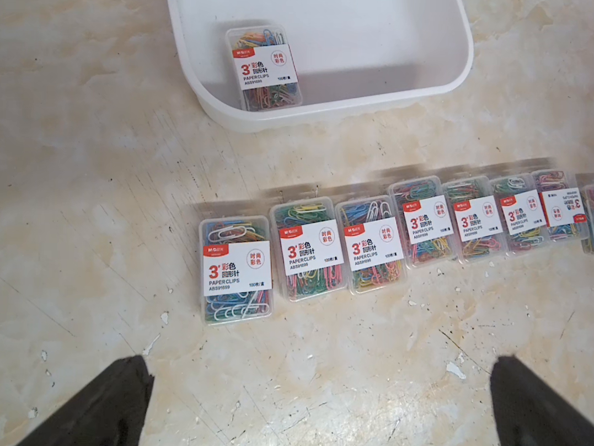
### Quick check: how far is pixel (x=452, y=134) from pixel (x=161, y=360), in cm? Number only.
31.0

### At what distance from the camera does pixel (x=193, y=196) appear, in cm? Number only.
28.9

### Looking at this photo, what's the depth of pixel (x=276, y=383), in cm? Number only.
29.4

### Which would the camera see as farther away: pixel (x=452, y=134) or pixel (x=96, y=135)?
pixel (x=452, y=134)

### How much distance separates the camera from pixel (x=42, y=166), in cm? Number only.
26.5

### Is pixel (x=161, y=360) nearer than 20 cm to the camera or not? (yes/no)
no

### What's the z-distance of pixel (x=273, y=160) from the camera, in cm? Number only.
30.8

### Length of the straight line joining pixel (x=96, y=135) and pixel (x=42, y=166), in cm? Number only.
4.0

